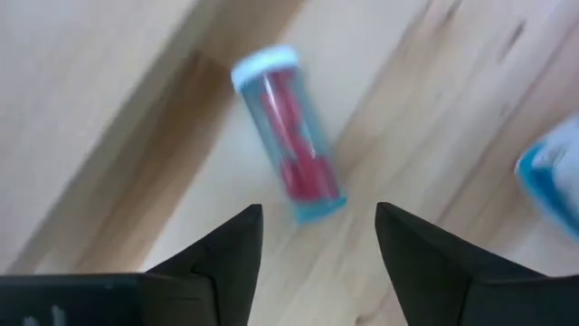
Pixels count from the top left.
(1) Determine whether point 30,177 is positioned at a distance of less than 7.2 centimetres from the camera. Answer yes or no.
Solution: no
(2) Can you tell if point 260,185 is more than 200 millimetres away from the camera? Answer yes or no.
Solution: no
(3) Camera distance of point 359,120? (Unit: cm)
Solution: 12.3 centimetres or so.
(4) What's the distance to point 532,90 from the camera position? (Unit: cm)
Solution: Around 11.6 centimetres.
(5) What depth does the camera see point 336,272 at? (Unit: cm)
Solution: Depth: 12.7 centimetres.
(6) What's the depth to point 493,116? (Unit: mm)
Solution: It's 118 millimetres away.
